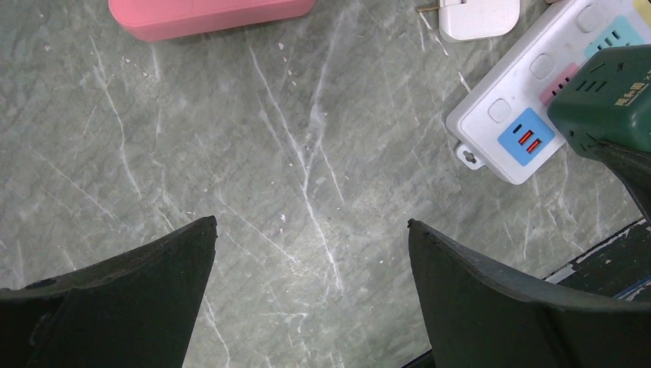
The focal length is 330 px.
1. If the dark green adapter near (599, 107) were dragged vertically to the bottom of the photo, would the bottom-right quarter contain it?
Yes
2. Sorting detections by x descending, would the dark green adapter near (599, 107) come after or before an object sitting exactly at the image centre?
Before
